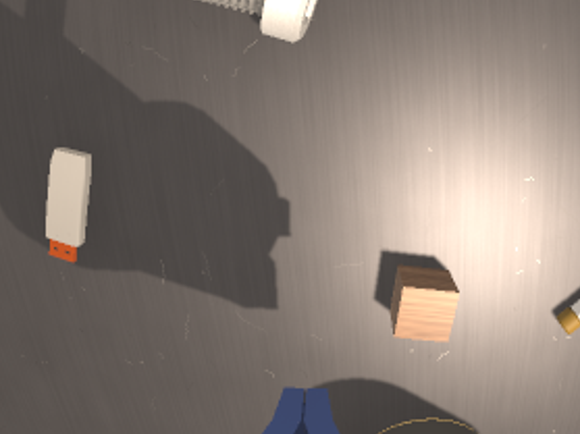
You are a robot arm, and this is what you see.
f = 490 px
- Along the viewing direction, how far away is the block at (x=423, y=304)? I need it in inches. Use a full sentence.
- The block at (x=423, y=304) lies at roughly 7.1 inches from the camera.
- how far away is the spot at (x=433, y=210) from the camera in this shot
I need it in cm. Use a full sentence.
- From the lens, the spot at (x=433, y=210) is about 19.2 centimetres away.
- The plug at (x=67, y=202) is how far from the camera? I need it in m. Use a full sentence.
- The distance between the lens and the plug at (x=67, y=202) is 0.202 metres.
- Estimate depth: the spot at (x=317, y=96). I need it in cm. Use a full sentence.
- The z-distance from the camera to the spot at (x=317, y=96) is 18.5 centimetres.
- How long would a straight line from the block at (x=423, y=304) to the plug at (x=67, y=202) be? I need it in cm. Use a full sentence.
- In the real scene, the block at (x=423, y=304) and the plug at (x=67, y=202) are separated by 15.6 centimetres, point to point.
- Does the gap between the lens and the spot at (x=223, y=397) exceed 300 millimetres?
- no
